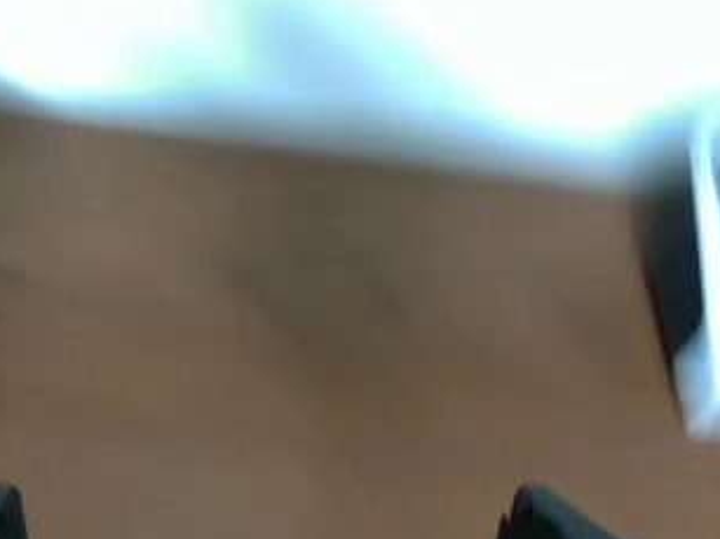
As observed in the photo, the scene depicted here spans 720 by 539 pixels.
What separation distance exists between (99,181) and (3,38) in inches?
3.96

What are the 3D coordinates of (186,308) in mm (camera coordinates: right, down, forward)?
(-97, 21, 413)

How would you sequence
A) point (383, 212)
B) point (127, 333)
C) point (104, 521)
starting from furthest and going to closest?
point (383, 212)
point (127, 333)
point (104, 521)

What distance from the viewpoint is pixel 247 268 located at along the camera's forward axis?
0.426 metres

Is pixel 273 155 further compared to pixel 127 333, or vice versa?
pixel 273 155

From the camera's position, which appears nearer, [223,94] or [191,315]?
[191,315]

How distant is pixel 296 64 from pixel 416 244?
124mm

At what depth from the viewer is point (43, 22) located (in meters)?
0.406

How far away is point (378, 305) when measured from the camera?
426 mm

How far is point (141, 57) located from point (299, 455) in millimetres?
243

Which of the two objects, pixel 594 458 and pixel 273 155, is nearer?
pixel 594 458

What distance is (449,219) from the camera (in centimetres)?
45.1

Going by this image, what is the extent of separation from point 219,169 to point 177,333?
0.342 feet

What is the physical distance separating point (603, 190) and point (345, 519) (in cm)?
24.2

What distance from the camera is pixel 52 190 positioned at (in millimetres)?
432

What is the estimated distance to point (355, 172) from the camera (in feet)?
1.499

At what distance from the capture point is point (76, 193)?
1.420 ft

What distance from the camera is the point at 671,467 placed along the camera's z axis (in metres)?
0.410

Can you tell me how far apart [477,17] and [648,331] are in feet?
0.631

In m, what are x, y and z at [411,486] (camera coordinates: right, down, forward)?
(0.024, 0.109, 0.391)

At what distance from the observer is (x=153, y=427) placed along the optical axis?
387mm

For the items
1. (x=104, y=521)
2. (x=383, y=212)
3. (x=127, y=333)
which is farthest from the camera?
(x=383, y=212)

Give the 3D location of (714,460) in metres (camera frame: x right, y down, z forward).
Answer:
(0.177, 0.097, 0.414)
